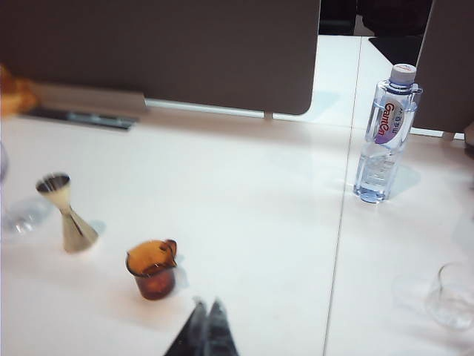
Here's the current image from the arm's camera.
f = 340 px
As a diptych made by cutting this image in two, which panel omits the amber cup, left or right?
Right
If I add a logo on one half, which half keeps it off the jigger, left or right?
Right
